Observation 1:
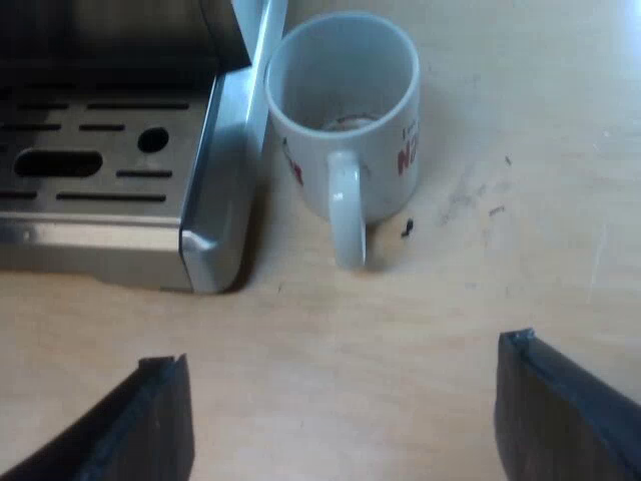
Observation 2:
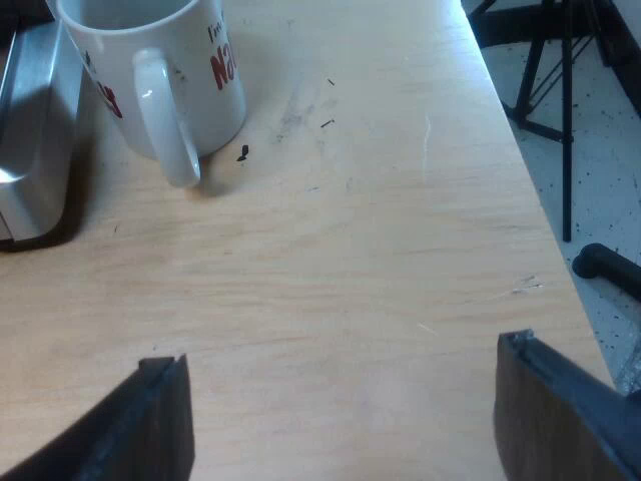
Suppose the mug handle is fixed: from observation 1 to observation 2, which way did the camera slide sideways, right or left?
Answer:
Right
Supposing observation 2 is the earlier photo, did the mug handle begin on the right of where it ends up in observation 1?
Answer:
No
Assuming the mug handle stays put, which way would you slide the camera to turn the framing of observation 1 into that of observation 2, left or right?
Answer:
Right
